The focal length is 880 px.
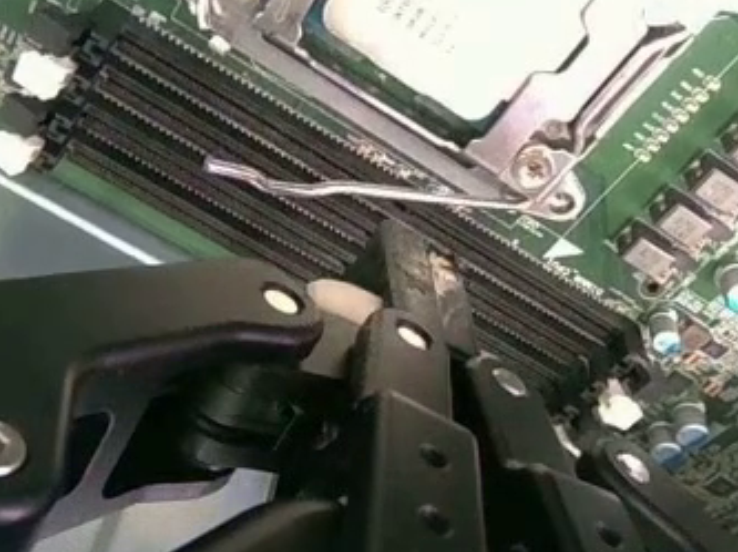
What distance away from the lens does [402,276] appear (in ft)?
0.460

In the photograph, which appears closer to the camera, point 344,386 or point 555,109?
point 344,386

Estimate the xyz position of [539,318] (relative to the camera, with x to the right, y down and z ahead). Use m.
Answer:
(0.041, 0.010, 0.213)

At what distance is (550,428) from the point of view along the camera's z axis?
0.388ft

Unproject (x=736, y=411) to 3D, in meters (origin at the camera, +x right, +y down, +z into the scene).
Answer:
(0.096, 0.035, 0.229)

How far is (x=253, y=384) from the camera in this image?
4.17 inches

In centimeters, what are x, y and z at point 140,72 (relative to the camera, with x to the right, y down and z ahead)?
(-4.8, -4.3, 18.7)

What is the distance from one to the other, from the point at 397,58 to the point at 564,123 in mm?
36

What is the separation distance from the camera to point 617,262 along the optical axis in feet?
0.675

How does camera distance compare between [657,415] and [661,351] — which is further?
[657,415]

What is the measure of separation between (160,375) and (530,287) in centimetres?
12.8

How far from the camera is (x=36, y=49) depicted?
17.2 cm

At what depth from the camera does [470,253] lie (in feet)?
0.663

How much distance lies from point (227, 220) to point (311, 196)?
0.073ft

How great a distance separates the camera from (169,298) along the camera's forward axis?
9.9cm

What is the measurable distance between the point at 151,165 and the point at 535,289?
0.305 ft

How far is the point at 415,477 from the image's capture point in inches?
3.41

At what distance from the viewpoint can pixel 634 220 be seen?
0.198 metres

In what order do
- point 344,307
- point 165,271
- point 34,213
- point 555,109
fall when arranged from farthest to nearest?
point 34,213 > point 555,109 > point 344,307 > point 165,271

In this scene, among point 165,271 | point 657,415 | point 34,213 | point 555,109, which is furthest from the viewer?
point 657,415

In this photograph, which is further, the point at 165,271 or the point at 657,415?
the point at 657,415

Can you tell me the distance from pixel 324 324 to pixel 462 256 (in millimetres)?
90

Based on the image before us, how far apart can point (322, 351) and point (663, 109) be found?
0.104 metres
